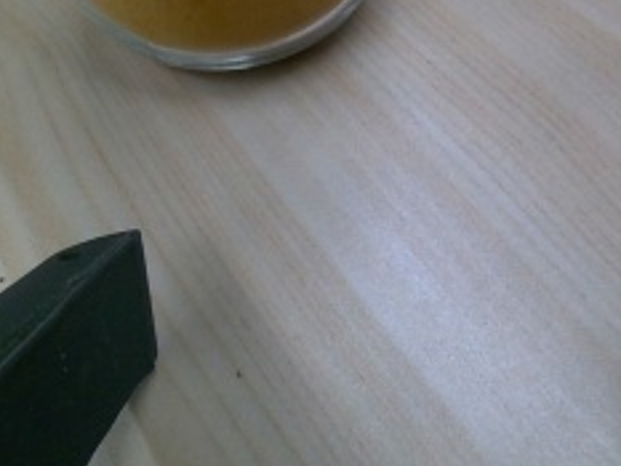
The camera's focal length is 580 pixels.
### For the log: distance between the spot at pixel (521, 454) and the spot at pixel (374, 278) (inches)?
I'd say 1.4 inches.

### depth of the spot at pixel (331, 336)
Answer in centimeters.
9.3 centimeters.

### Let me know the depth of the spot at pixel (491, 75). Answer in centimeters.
The camera is 11.4 centimeters from the spot at pixel (491, 75).

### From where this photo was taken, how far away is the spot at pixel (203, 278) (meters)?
Roughly 0.099 meters from the viewpoint.

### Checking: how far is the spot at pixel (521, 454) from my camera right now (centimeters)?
Roughly 8.2 centimeters.

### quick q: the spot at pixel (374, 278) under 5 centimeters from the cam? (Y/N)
N

